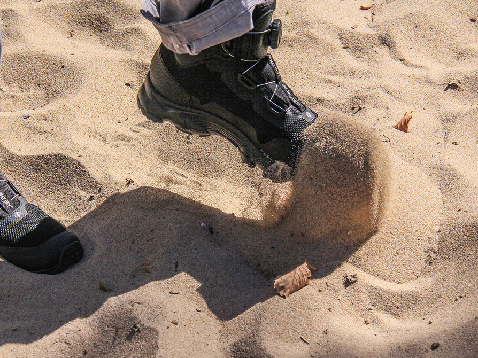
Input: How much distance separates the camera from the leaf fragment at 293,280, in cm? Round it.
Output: about 78 centimetres
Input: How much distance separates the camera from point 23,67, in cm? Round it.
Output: about 116 centimetres
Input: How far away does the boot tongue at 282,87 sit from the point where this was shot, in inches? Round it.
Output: about 34 inches
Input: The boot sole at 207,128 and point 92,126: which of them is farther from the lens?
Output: point 92,126
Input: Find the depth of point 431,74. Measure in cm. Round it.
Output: about 113 centimetres
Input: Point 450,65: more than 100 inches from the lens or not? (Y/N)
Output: N
